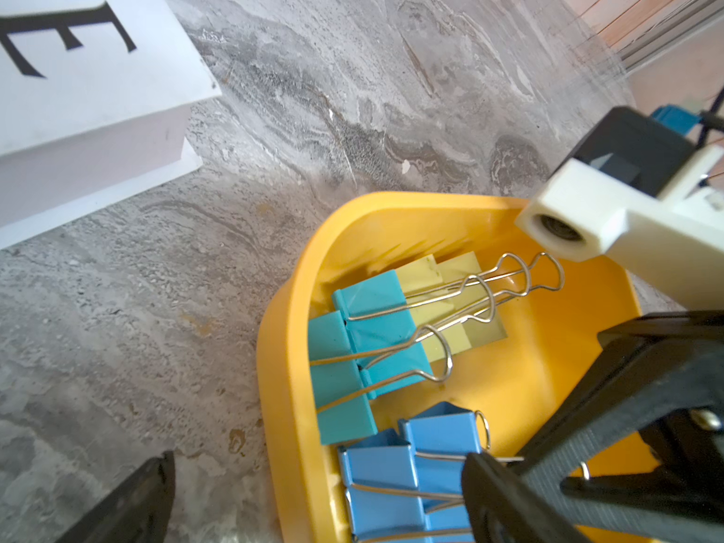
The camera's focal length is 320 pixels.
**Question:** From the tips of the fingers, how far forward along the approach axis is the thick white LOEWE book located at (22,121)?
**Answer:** 2.4 cm

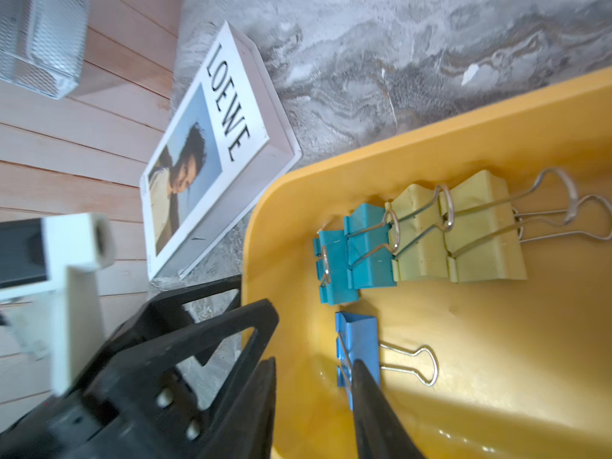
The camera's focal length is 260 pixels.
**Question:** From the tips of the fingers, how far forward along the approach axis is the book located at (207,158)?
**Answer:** 21.3 cm

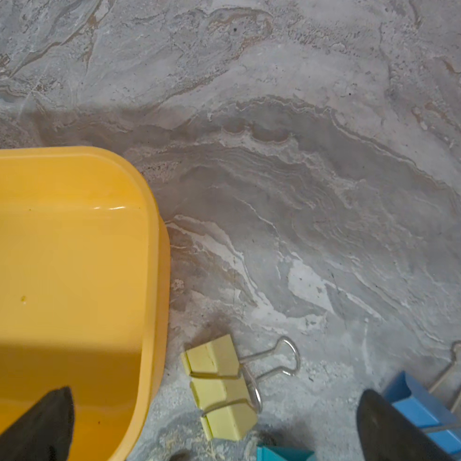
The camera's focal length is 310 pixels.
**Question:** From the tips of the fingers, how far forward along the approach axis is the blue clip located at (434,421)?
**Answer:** 4.2 cm

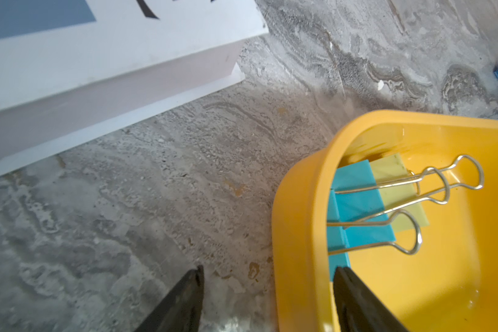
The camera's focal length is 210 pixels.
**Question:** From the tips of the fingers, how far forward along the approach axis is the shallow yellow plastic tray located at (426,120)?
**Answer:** 3.3 cm

